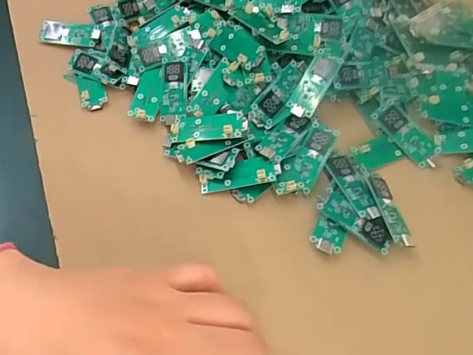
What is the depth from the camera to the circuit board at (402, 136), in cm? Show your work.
Edge pixels: (382, 110), (435, 166)
Physical span parallel to the image plane ~ 5.1 cm
Apparent span = sqrt((435 - 382)**2 + (166 - 110)**2) = 77 px
Focal length ~ 450 px
Depth = focal length * physical span / apparent span = 450 * 5.1 / 77 = 29.8 cm
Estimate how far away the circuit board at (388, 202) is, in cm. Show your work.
Edge pixels: (370, 171), (407, 248)
Physical span parallel to the image plane ~ 5.2 cm
Apparent span = sqrt((407 - 370)**2 + (248 - 171)**2) = 85 px
Depth = focal length * physical span / apparent span = 450 * 5.2 / 85 = 27.5 cm
